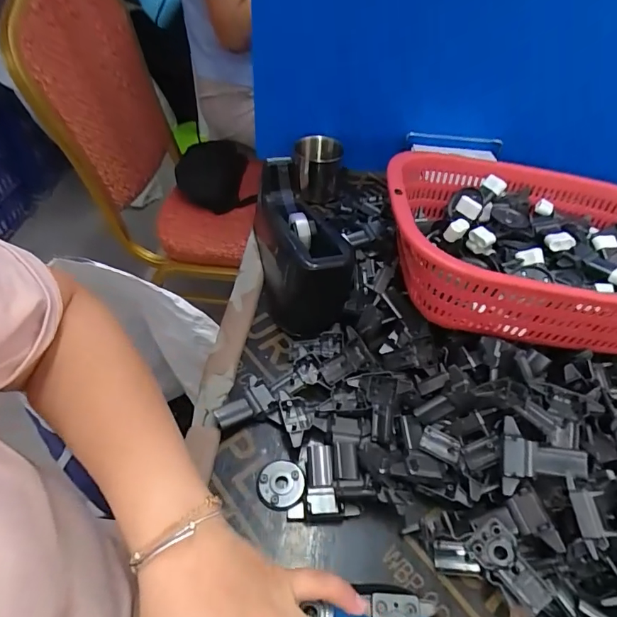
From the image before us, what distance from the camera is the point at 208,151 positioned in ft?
4.07

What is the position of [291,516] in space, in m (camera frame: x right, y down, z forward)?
(-0.014, 0.170, 0.365)

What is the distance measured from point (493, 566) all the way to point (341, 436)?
150 millimetres

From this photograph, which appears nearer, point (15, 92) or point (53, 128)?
point (53, 128)

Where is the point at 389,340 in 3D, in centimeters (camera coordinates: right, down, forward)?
(8.6, 3.4, 47.2)

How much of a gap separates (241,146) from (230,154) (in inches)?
1.51

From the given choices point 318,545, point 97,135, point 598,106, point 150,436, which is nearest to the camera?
point 150,436

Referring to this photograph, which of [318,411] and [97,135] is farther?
[97,135]

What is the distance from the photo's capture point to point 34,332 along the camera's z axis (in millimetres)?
273

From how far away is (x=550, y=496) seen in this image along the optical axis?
0.34m

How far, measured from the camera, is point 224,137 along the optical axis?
1275mm

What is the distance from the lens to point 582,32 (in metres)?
0.48

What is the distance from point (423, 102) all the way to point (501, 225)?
0.22m

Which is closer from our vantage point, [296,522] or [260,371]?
[296,522]

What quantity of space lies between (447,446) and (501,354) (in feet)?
0.30

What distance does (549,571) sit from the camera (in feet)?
1.11

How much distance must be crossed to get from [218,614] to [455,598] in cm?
19.6

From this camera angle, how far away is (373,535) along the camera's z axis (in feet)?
1.20

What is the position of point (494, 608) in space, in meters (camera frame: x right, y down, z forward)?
(0.139, 0.224, 0.334)

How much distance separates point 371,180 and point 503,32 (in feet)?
0.99

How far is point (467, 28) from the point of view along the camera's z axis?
1.300ft

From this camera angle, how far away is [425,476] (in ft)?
1.20

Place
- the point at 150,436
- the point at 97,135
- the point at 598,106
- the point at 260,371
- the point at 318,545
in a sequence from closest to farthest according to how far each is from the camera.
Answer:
the point at 150,436, the point at 318,545, the point at 260,371, the point at 598,106, the point at 97,135
